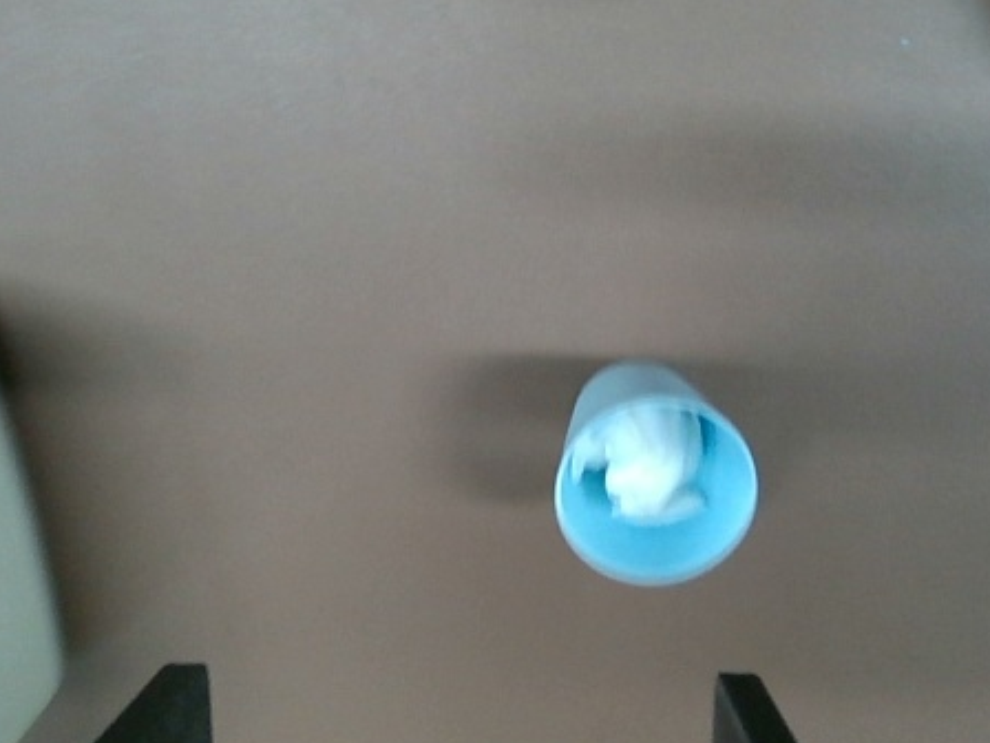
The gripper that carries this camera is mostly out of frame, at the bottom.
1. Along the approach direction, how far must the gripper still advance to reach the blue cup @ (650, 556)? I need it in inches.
About 7.4in, forward only.
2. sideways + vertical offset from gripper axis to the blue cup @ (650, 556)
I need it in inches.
Move 2.6in right and 0.8in down.
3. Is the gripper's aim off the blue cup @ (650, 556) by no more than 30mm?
Nope.
